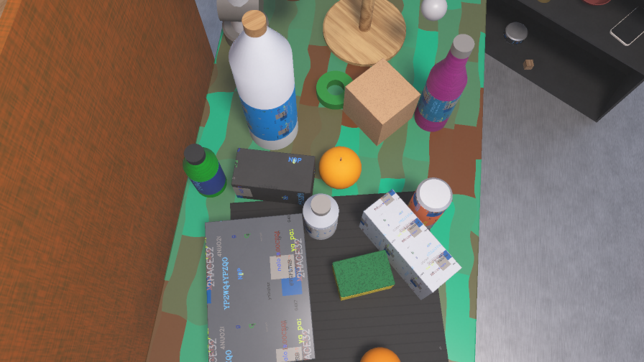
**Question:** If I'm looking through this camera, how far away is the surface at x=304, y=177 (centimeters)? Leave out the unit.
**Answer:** 84.0

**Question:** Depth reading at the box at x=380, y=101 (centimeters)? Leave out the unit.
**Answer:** 86.6

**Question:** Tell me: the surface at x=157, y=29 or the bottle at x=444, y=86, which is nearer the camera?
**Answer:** bottle at x=444, y=86

